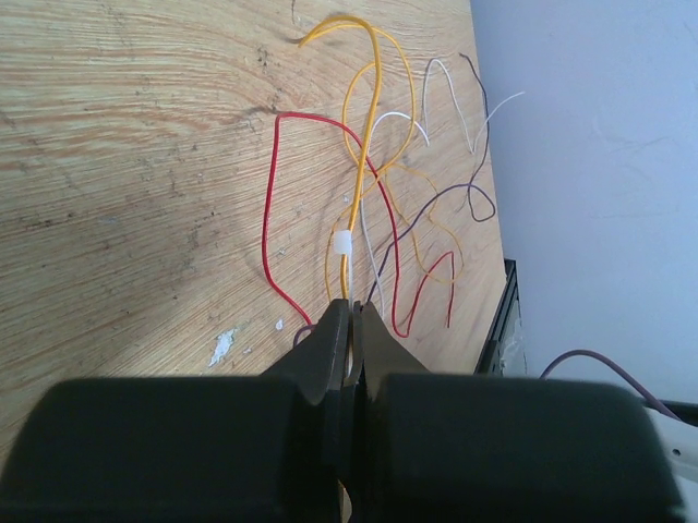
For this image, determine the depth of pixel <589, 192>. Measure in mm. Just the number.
631

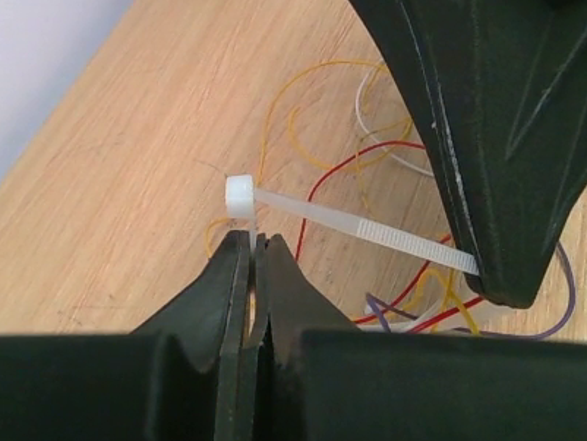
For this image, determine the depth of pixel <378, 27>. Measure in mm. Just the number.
151

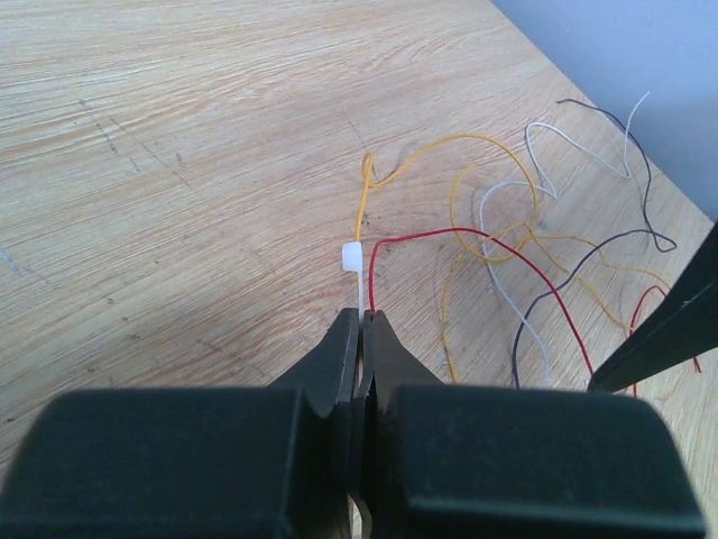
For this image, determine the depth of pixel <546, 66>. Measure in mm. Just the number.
534

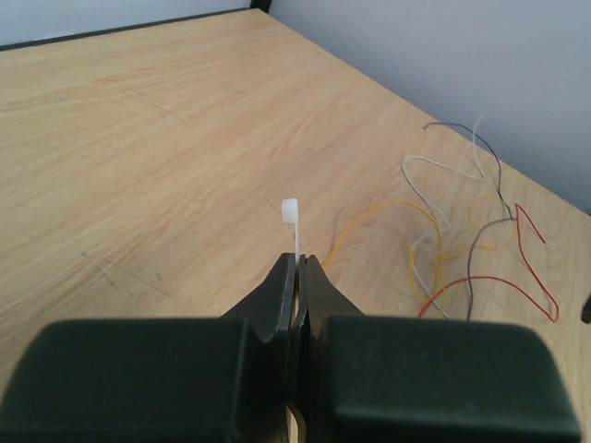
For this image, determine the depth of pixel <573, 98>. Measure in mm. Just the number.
555

